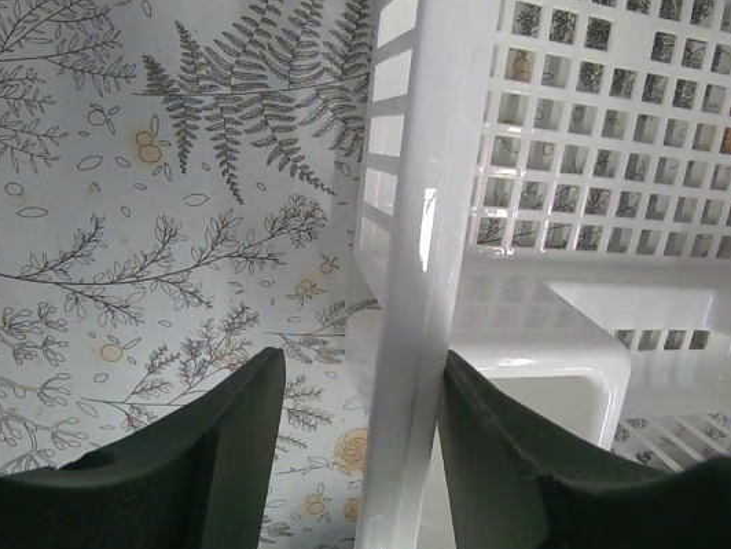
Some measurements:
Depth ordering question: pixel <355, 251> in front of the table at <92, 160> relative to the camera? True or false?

False

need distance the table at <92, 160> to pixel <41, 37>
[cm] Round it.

~5 centimeters

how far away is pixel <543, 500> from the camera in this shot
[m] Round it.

~0.06 meters

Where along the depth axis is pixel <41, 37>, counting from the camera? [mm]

~212 millimeters

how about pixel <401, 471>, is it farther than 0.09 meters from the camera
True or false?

True

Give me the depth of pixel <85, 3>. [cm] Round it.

~21 centimeters

